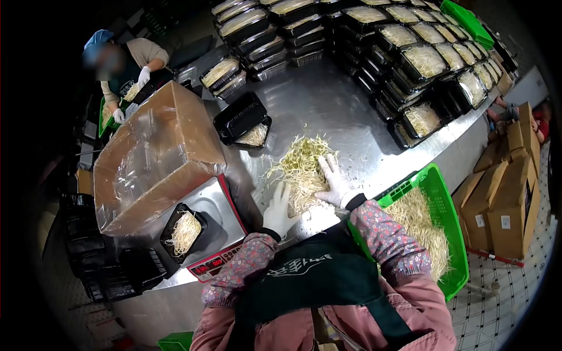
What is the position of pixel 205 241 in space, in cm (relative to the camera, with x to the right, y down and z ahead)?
(-26.2, 21.6, 50.0)

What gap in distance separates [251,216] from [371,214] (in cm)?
41.6

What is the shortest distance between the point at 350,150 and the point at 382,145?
12.9 centimetres

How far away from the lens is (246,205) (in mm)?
625

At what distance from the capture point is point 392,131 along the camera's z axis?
1.943ft

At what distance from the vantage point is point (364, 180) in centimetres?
59.0

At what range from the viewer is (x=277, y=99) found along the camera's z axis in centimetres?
72.1

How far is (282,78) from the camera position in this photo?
75.3cm

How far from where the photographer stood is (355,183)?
0.589 metres

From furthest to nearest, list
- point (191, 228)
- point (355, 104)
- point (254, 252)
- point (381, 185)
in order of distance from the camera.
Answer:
point (355, 104) > point (381, 185) > point (191, 228) > point (254, 252)

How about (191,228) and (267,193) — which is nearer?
(191,228)

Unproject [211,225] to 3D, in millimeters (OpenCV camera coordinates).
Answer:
(-237, 162, 508)

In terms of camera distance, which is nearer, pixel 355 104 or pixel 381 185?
pixel 381 185

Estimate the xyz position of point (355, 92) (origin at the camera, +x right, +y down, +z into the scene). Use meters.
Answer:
(0.285, -0.341, 0.666)

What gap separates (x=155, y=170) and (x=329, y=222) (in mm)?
736

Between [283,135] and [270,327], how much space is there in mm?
592

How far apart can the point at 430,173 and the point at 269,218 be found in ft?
1.993

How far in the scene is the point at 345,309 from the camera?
0.643 ft

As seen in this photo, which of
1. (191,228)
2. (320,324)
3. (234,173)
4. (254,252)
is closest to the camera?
(320,324)

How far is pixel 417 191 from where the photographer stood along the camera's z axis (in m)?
0.626

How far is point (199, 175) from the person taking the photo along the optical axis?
52.9 cm

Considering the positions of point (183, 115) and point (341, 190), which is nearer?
point (341, 190)

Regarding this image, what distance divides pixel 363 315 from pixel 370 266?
10.2cm
